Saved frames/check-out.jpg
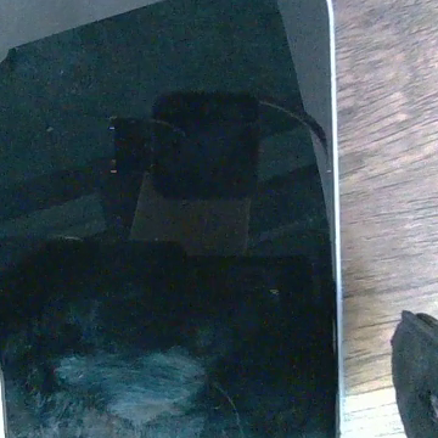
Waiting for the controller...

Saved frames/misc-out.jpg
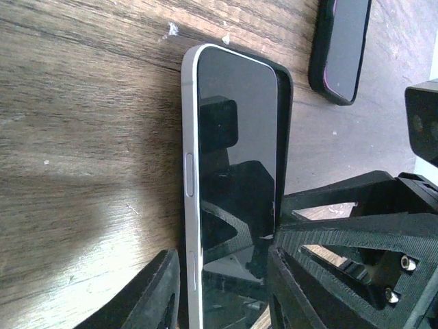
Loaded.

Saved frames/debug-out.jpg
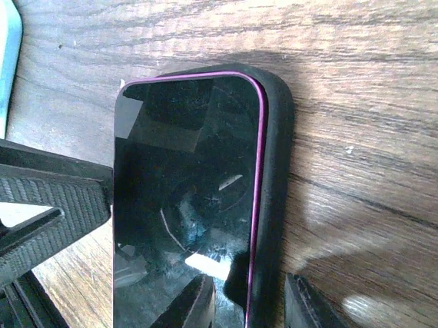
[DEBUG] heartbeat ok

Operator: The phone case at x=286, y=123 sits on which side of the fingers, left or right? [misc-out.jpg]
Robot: Right
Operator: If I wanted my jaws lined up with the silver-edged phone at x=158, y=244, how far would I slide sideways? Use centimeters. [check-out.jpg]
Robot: Left: 0.4 cm
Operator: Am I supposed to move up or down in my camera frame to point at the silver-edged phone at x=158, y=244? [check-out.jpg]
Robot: Up
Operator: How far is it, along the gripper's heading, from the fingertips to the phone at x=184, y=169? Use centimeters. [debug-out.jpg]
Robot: Around 2.6 cm
